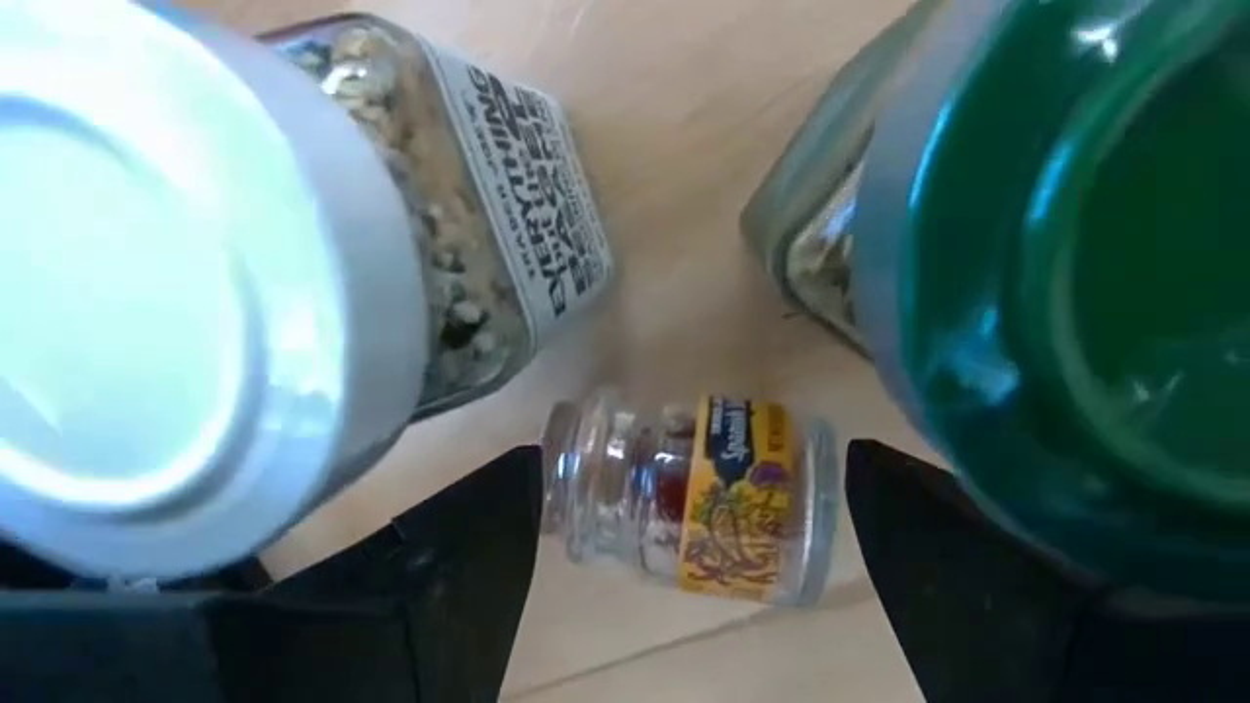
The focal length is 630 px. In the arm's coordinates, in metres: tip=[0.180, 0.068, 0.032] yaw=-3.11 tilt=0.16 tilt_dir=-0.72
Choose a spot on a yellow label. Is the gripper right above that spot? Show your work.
Yellow label: pixel (696, 502)
Spot straight below the gripper: (687, 466)
Offset right in the image ≈ 0.002 m
Offset up in the image ≈ -0.006 m
Image right, in the arm's axes = (cos(yaw), sin(yaw)) = (cos(-3.11), sin(-3.11)) = (-1.000, -0.032)
Image up, in the arm's axes = (-sin(yaw), cos(yaw)) = (0.032, -1.000)
Move = offset right × image right + offset up × image up = 0.002 × (-1.000, -0.032) + (-0.006) × (0.032, -1.000) = (-0.002, 0.006) m
New position = tip + move = (0.180, 0.068) + (-0.002, 0.006) = (0.178, 0.074) m
Length of the move = √((-0.002)² + 0.006²) = 0.006 m
Lined up (within 0.02 m)? 0.006 < 0.02, so yes
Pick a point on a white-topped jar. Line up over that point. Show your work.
White-topped jar: pixel (196, 293)
Spot straight below the gripper: (687, 466)
Offset right in the image ≈ -0.030 m
Offset up in the image ≈ 0.038 m
Image right, in the arm's axes = (cos(yaw), sin(yaw)) = (cos(-3.11), sin(-3.11)) = (-1.000, -0.032)
Image up, in the arm's axes = (-sin(yaw), cos(yaw)) = (0.032, -1.000)
Move = offset right × image right + offset up × image up = -0.030 × (-1.000, -0.032) + 0.038 × (0.032, -1.000) = (0.031, -0.037) m
New position = tip + move = (0.180, 0.068) + (0.031, -0.037) = (0.211, 0.031) m
Length of the move = √(0.031² + (-0.037)²) = 0.048 m
Already lined up (within 0.02 m)? 0.048 ≥ 0.02, so no
